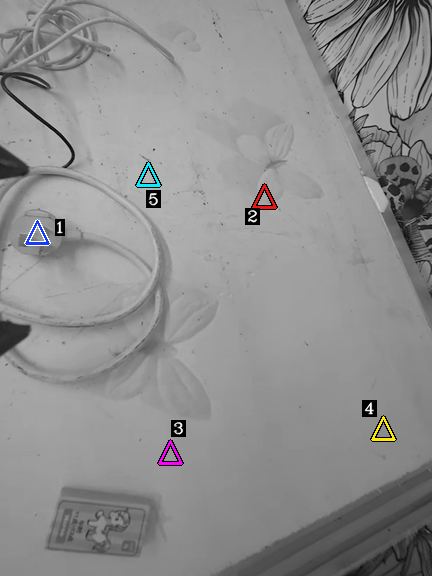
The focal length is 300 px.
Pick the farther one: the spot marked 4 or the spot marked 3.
That's the spot marked 4.
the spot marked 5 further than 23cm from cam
yep
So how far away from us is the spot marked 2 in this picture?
Around 33.2cm.
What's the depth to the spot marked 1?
Around 22.1cm.
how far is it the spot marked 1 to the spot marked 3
Close to 20.1cm.
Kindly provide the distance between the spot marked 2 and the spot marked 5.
Around 12.3cm.
